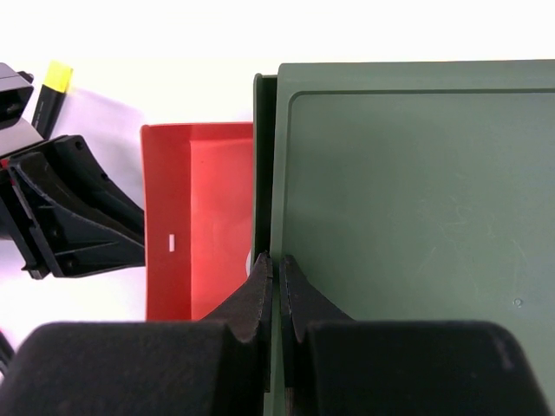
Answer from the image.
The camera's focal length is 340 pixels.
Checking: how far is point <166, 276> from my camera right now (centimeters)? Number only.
27.9

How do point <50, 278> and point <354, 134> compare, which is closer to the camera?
point <354, 134>

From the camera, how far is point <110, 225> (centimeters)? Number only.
26.4

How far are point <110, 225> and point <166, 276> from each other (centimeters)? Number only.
5.9

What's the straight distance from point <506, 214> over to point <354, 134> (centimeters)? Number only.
7.1

